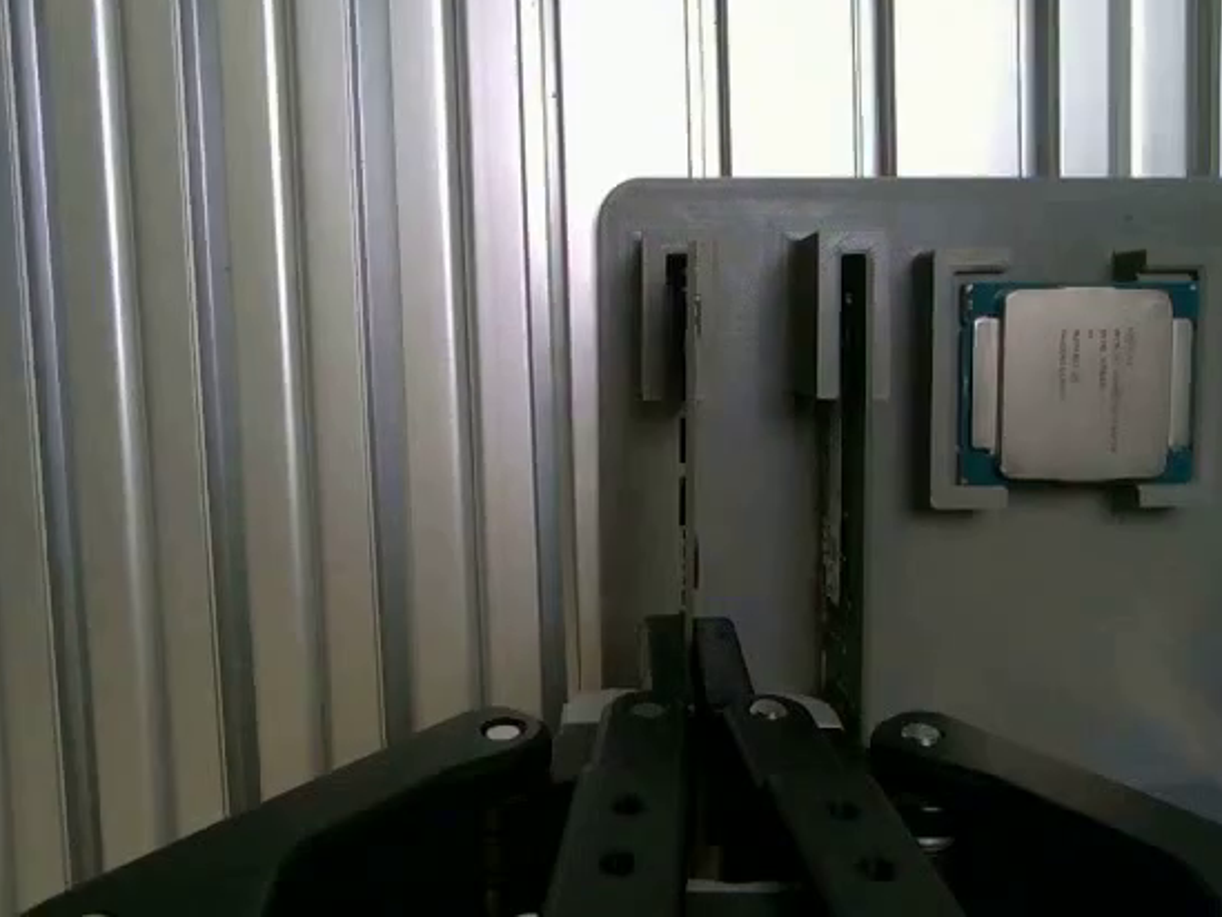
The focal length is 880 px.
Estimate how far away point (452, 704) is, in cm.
21.4
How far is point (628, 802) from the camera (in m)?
0.087
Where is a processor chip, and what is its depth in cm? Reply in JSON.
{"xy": [1073, 379], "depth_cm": 18.9}
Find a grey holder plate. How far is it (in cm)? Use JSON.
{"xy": [760, 559], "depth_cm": 20.5}
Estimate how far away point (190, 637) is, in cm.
21.2
